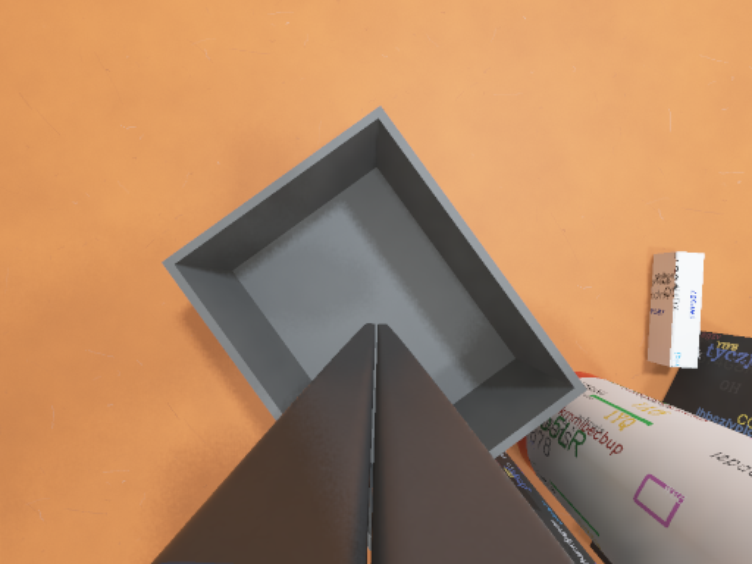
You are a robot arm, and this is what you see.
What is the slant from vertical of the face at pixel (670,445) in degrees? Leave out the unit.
0
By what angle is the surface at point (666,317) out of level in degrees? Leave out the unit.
88
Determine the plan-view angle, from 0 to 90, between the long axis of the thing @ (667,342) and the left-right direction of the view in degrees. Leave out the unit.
86
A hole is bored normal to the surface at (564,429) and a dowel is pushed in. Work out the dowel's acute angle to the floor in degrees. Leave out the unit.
0
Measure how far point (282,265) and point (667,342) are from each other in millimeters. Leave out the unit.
222
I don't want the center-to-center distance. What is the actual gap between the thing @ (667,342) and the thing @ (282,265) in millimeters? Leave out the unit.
75
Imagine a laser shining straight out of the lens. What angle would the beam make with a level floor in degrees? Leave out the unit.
89
